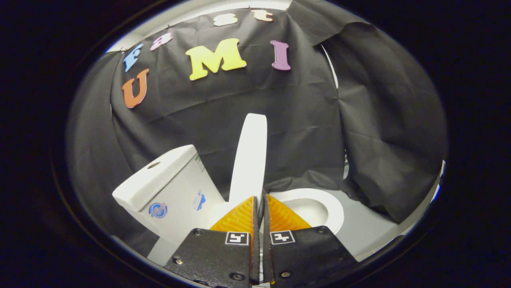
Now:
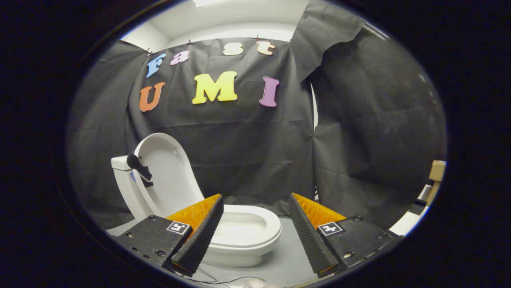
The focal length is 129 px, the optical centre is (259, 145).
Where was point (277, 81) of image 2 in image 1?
[286, 45]
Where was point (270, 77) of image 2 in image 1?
[278, 40]
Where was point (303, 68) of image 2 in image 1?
[314, 32]
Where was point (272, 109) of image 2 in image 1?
[287, 73]
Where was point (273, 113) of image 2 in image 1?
[288, 77]
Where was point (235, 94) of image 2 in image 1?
[243, 60]
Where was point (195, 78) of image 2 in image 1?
[187, 53]
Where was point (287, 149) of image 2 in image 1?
[311, 115]
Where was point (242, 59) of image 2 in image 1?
[240, 27]
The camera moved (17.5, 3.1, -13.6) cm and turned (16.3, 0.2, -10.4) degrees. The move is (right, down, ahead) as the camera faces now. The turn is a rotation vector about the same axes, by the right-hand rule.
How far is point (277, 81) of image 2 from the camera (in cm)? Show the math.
Match in image 1: (286, 45)
Lens distortion: too large to triangulate
Depth ≈ 100.1 cm
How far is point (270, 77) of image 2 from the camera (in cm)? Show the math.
Match in image 1: (278, 40)
Lens distortion: too large to triangulate
Depth ≈ 99.1 cm
